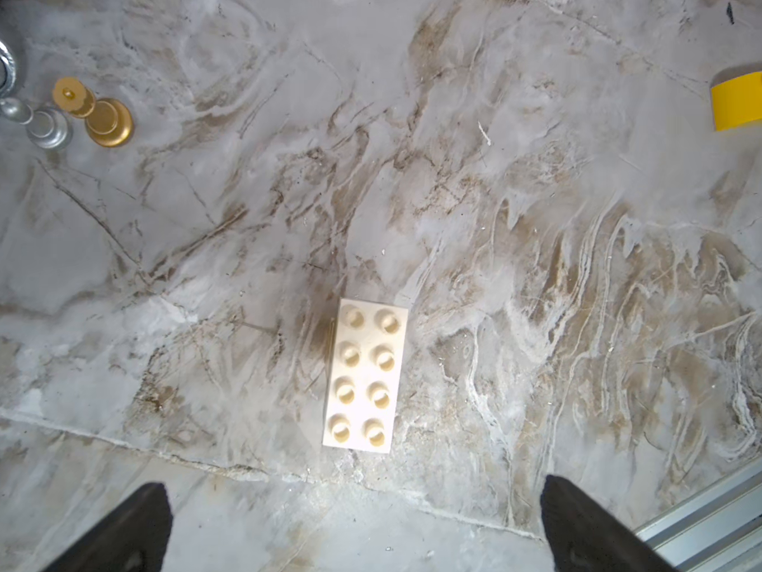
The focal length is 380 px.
How far forward of the tool tip is the yellow lego brick at x=758, y=96, along the tool axis?
Answer: Around 24.2 cm forward.
Say whether I should move up or down, in my camera's view, to point at the yellow lego brick at x=758, y=96.
Answer: Direction: up.
Where does the yellow lego brick at x=758, y=96 sit, left or right, with respect to the gripper?
Answer: That's right.
